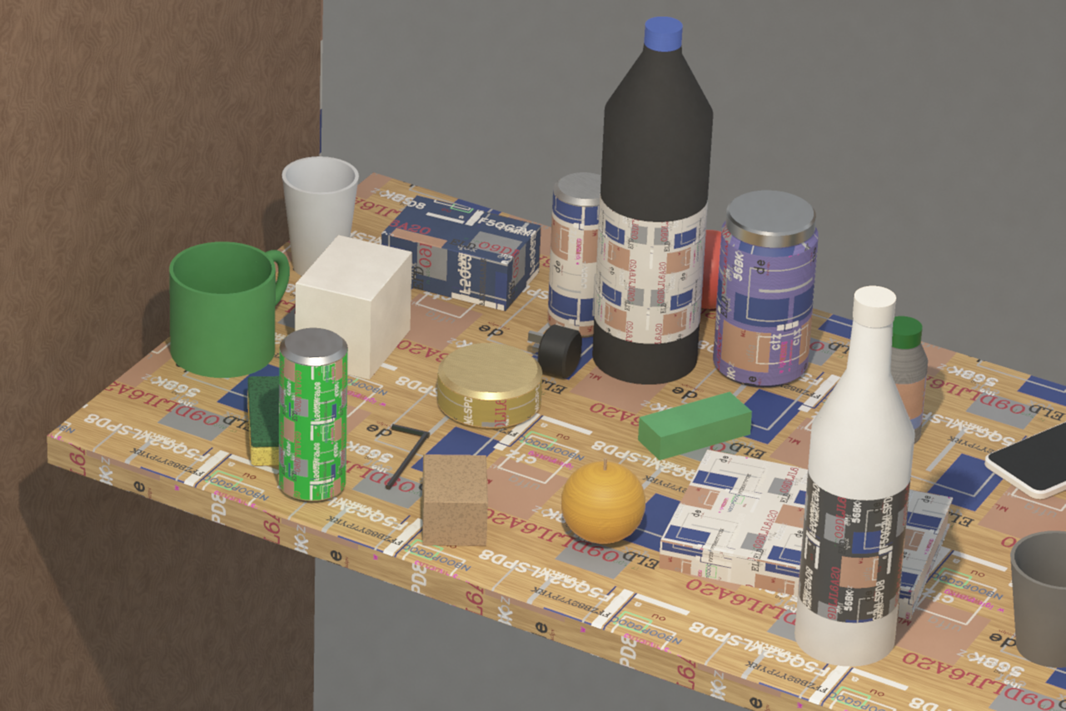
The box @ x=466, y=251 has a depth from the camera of 3.66 m.
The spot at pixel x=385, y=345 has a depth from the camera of 3.59 m.
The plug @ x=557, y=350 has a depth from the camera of 3.57 m.
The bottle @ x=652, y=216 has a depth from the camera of 3.50 m.
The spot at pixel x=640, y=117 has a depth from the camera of 3.46 m.
